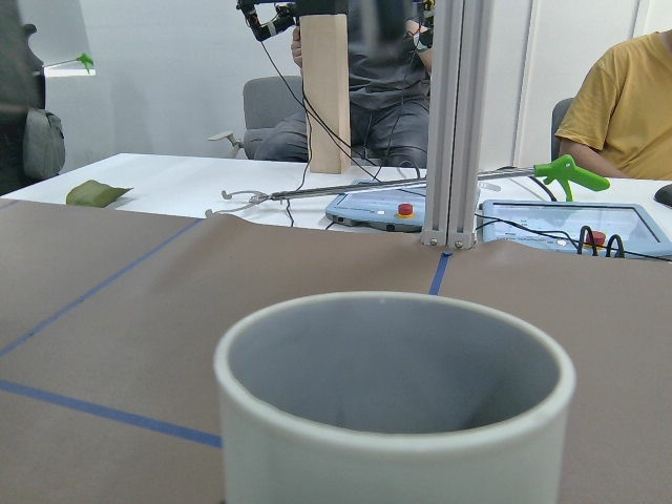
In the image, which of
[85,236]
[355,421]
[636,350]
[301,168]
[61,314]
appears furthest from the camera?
[301,168]

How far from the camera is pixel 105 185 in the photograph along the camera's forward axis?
1.188m

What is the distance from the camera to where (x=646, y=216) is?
0.887m

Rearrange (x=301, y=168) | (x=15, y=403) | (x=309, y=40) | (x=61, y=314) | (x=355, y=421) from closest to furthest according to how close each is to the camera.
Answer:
1. (x=355, y=421)
2. (x=15, y=403)
3. (x=61, y=314)
4. (x=309, y=40)
5. (x=301, y=168)

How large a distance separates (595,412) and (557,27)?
7.255ft

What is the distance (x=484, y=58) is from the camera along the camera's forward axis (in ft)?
1.758

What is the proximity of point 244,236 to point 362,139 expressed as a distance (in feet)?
3.267

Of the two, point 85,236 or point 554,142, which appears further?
point 554,142

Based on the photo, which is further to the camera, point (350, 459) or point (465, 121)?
point (465, 121)

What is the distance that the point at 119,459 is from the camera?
359mm

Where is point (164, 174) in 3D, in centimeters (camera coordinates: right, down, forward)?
(-49.4, -21.6, 138.7)

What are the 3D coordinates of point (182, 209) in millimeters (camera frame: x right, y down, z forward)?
(-357, -94, 1119)

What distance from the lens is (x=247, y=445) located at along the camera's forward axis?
0.119 meters

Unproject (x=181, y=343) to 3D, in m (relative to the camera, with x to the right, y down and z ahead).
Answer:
(-0.156, 0.094, 0.486)

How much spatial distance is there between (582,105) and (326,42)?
31.48 inches

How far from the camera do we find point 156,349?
0.481m

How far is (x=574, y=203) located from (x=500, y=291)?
0.538m

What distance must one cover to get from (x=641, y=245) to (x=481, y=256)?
1.182 feet

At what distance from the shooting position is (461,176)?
0.598m

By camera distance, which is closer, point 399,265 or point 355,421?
point 355,421

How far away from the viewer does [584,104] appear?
144.0 centimetres

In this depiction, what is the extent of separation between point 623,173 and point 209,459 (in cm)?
146.4

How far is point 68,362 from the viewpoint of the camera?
466 millimetres
